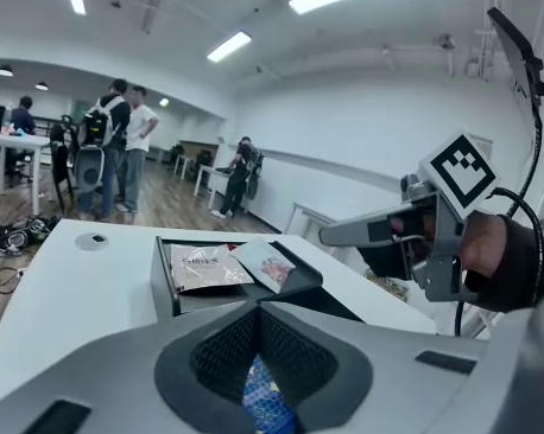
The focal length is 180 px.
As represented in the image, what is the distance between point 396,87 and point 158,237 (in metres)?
3.045

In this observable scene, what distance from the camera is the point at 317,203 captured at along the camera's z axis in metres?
2.729

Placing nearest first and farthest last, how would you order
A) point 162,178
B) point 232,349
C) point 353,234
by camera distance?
1. point 232,349
2. point 353,234
3. point 162,178

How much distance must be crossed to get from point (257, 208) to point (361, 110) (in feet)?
8.160

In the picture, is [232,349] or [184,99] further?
[184,99]

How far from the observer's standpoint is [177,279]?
0.172m

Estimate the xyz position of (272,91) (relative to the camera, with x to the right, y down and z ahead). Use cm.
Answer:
(5.6, -269.6, 341.3)

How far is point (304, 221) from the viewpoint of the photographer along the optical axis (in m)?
2.820

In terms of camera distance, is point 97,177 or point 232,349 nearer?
point 232,349

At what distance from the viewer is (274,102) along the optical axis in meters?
3.354

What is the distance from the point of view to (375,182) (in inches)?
85.01

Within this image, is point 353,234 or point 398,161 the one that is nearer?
point 353,234

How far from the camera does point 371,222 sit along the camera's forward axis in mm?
174

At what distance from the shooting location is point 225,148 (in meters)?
4.441

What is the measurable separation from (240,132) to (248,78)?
1.319 metres

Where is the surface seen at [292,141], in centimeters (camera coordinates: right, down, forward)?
(38.0, -133.0, 304.0)

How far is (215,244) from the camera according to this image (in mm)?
290

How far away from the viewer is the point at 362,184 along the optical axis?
2278mm

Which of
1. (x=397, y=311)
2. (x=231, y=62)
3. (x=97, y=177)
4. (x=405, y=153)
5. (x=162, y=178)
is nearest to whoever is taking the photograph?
(x=397, y=311)

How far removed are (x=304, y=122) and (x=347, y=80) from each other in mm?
990

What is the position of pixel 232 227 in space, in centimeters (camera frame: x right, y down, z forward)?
(-63.5, 16.4, 282.6)

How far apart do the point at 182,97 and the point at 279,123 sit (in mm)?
2381

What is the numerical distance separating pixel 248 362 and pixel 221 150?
16.476 feet
